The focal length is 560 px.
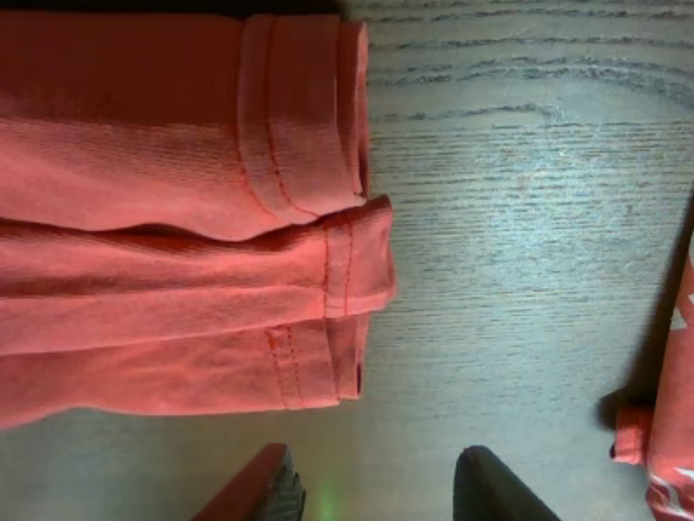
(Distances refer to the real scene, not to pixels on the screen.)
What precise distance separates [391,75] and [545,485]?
0.25 meters

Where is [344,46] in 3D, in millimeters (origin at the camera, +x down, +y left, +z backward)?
(-40, 0, -105)

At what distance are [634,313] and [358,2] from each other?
0.15m

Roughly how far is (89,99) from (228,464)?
0.666 ft

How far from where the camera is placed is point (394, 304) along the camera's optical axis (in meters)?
0.20

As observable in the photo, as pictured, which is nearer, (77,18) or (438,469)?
(77,18)

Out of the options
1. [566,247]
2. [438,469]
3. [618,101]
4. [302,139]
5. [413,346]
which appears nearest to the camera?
[302,139]

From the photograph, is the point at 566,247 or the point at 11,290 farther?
the point at 566,247

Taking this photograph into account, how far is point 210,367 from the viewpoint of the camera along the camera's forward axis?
18.4 centimetres

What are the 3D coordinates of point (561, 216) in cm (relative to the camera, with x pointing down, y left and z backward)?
(-1.4, -6.6, -17.1)

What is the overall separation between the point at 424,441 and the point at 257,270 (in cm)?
15.4

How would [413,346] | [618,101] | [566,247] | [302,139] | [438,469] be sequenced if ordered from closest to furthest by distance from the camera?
[302,139]
[618,101]
[566,247]
[413,346]
[438,469]

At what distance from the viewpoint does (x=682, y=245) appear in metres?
0.18

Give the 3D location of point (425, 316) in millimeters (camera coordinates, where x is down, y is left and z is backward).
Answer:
(20, -28, -200)

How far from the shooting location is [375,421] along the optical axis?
24.5cm

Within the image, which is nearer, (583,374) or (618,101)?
(618,101)

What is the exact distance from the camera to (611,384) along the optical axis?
0.24 m

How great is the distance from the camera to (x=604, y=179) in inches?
6.37

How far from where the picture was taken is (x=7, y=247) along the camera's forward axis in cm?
13.9

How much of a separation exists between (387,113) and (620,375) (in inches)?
6.34

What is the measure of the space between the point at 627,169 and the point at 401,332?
0.09 metres

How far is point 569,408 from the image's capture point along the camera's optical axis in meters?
0.25

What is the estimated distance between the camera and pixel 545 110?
5.74 inches
